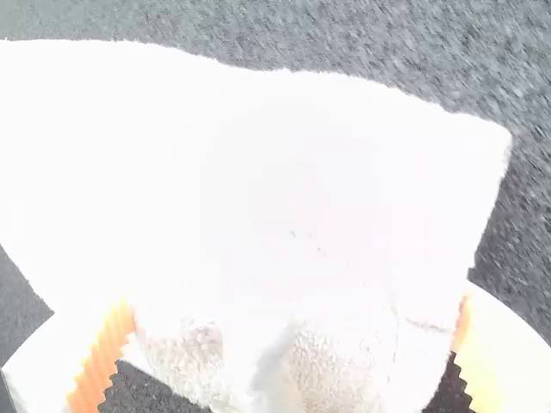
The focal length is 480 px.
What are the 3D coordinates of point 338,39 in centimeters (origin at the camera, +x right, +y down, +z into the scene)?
(1.7, -5.3, 13.3)

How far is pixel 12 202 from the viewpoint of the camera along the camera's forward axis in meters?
0.227

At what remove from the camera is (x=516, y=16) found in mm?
104

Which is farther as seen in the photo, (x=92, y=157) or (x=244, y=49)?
(x=92, y=157)

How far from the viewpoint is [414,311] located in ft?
0.358

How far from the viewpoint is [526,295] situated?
0.100 metres

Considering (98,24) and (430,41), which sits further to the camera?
(98,24)

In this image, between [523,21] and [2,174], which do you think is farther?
[2,174]

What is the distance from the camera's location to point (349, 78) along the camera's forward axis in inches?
5.06

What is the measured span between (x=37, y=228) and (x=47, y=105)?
66mm

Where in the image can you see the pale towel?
(284, 172)

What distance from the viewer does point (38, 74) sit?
0.232 m

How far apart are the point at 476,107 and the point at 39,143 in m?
0.206

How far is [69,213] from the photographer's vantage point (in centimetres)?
19.1

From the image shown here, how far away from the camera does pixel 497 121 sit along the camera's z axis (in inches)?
4.23

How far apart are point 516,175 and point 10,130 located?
0.874 feet

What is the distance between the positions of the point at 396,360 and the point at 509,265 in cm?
3.6

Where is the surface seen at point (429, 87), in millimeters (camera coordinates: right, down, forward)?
(39, -34, 118)
